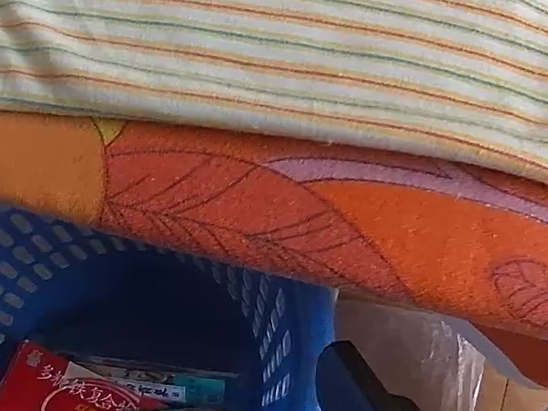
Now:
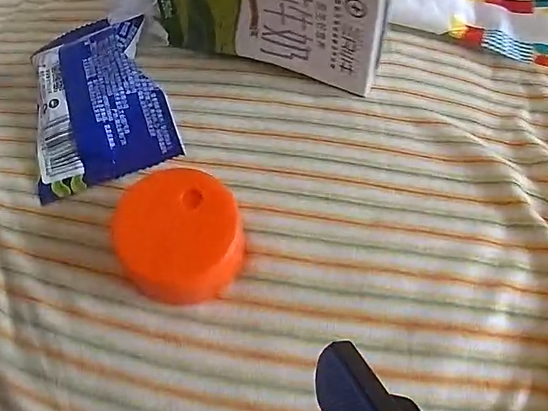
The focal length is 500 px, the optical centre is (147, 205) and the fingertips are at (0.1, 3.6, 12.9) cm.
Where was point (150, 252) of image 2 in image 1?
out of view
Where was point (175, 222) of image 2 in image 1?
out of view
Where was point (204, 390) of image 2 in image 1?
[266, 6]
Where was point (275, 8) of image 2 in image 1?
out of view
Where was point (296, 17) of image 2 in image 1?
out of view
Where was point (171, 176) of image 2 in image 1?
out of view
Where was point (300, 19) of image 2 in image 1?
out of view
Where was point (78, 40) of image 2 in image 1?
out of view
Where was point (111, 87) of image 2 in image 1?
out of view
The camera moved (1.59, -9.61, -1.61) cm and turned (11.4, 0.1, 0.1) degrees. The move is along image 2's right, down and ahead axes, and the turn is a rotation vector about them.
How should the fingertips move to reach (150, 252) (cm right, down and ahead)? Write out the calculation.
Same point in image 1: out of view, so can't triangulate
Depth ≈ 16.9 cm
Right of the camera = (x − centre x) × depth / focal length = (150 − 147) × 16.9 / 500 = 0.1 cm
Down from the camera = (y − centre y) × depth / focal length = (252 − 205) × 16.9 / 500 = 1.6 cm
Offset = (right, down, depth) − fingertips = (0.1, 1.6, 16.9) − (0.1, 3.6, 12.9) = (0.0, -2.0, 4.0) cm
Between the fingers? no
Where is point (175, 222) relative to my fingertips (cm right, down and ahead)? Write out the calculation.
Same point in image 1: out of view, so can't triangulate
Depth ≈ 17.1 cm
Right of the camera = (x − centre x) × depth / focal length = (175 − 147) × 17.1 / 500 = 1.0 cm
Down from the camera = (y − centre y) × depth / focal length = (222 − 205) × 17.1 / 500 = 0.6 cm
Offset = (right, down, depth) − fingertips = (1.0, 0.6, 17.1) − (0.1, 3.6, 12.9) = (0.9, -3.0, 4.2) cm
Between the fingers? no
